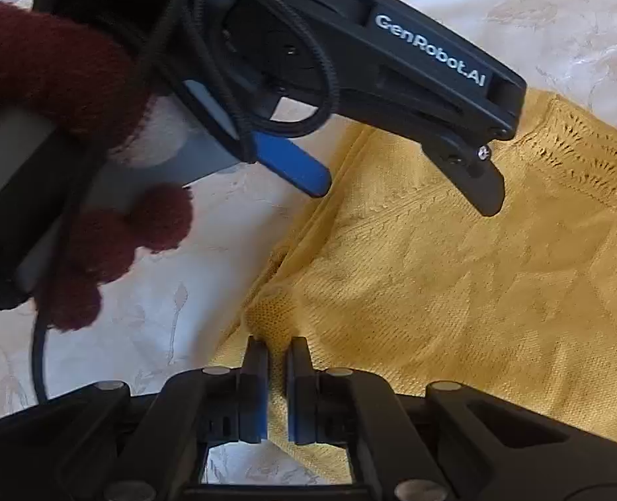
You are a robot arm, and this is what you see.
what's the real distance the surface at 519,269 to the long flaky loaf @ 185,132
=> No long flaky loaf visible
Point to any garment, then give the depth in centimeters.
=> 502,278, 21.2 centimetres
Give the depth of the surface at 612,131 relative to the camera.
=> 23.4 centimetres
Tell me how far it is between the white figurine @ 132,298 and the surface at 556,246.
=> Not in view
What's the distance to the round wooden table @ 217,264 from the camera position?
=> No round wooden table in this image
